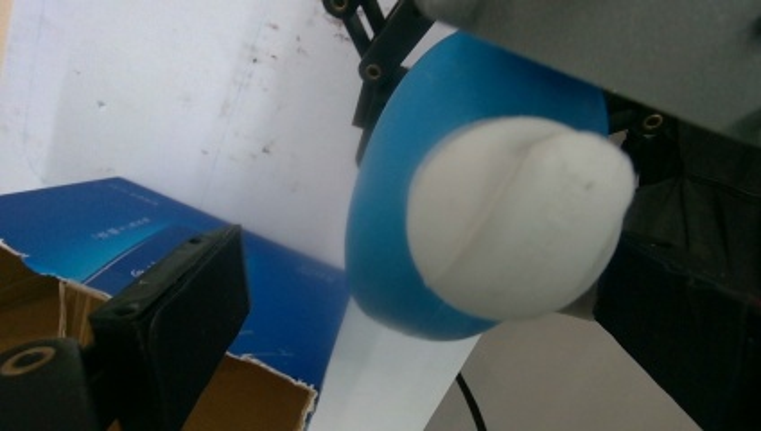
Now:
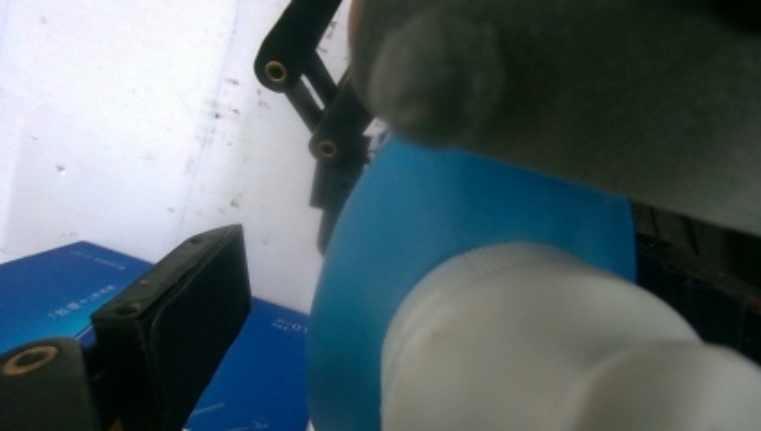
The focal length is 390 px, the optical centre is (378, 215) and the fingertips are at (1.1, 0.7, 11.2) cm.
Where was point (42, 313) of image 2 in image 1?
[85, 234]
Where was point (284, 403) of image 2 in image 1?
[309, 337]
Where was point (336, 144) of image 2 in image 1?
[380, 69]
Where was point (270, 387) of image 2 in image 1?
[295, 322]
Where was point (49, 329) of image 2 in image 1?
[92, 249]
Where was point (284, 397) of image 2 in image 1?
[309, 332]
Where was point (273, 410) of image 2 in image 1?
[299, 341]
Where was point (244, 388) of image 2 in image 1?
[272, 320]
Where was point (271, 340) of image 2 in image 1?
[298, 283]
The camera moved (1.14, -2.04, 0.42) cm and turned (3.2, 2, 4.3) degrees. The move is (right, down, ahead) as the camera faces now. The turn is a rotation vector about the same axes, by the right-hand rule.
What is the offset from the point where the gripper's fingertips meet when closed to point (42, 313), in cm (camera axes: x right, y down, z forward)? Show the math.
In image 1: (85, 234)
Lens distortion: small
With the camera's turn undone = (85, 234) rotated by (-3.2, -2, -4.3) degrees = (64, 280)
Parallax in y = 280 - 313 = -33 px
Pixels from centre = 280 - 215 = 65 px
Depth = (focal length · move down - pixels from centre · move ahead) / parallax = (390 · (-2.04) - 65 · 0.42) / (-33) = (-795.6 - 27.3) / (-33) = -822.9 / (-33) = 24.9 cm
Right of the camera ≈ -21.8 cm
Down from the camera ≈ 6.3 cm
Offset = (right, down, depth) - fingertips = (-21.8, 6.3, 24.9) - (1.1, 0.7, 11.2) = (-22.9, 5.6, 13.7) cm
Would the fingertips close on that exact spot? no
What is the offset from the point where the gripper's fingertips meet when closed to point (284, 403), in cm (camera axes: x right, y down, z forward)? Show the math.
In image 1: (309, 337)
Lens distortion: small
With the camera's turn undone = (309, 337) rotated by (-3.2, -2, -4.3) degrees = (304, 368)
Parallax in y = 368 - 403 = -35 px
Pixels from centre = 368 - 215 = 153 px
Depth = (focal length · move down - pixels from centre · move ahead) / parallax = (390 · (-2.04) - 153 · 0.42) / (-35) = (-795.6 - 64.26) / (-35) = -859.86 / (-35) = 24.6 cm
Right of the camera = (x - centre x) · depth / focal length = (284 - 378) · 24.6 / 390 = -5.9 cm
Down from the camera = (y - centre y) · depth / focal length = (403 - 215) · 24.6 / 390 = 11.9 cm
Offset = (right, down, depth) - fingertips = (-5.9, 11.9, 24.6) - (1.1, 0.7, 11.2) = (-7.0, 11.2, 13.4) cm
Would the fingertips close on that exact spot? no
